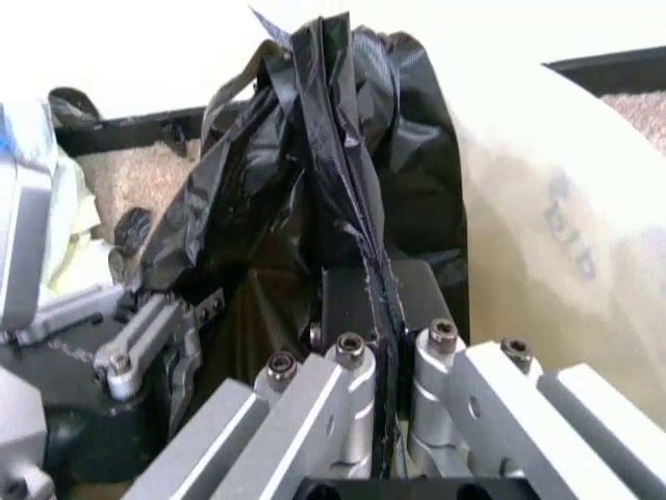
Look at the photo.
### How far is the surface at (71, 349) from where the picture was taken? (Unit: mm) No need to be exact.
149

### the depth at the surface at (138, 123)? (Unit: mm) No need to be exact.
546

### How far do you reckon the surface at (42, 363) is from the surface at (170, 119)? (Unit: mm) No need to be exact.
458

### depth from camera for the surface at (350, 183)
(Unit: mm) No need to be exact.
125

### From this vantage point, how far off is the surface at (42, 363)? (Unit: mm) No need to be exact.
142

